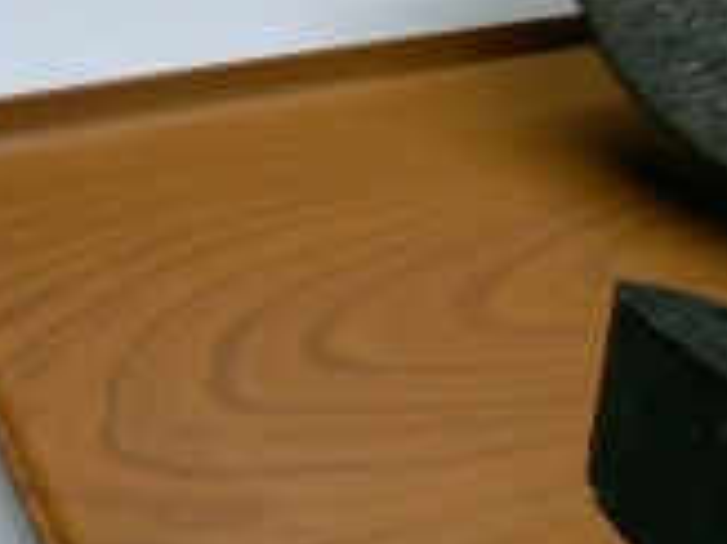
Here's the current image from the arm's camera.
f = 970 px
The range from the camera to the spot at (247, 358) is 0.24 metres.
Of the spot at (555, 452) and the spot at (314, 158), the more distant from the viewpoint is the spot at (314, 158).
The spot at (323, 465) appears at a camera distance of 0.22 metres.
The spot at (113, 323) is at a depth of 0.23 metres.
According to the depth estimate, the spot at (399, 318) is 0.26 metres from the camera.
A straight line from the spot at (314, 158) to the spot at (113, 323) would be 0.10 metres long.
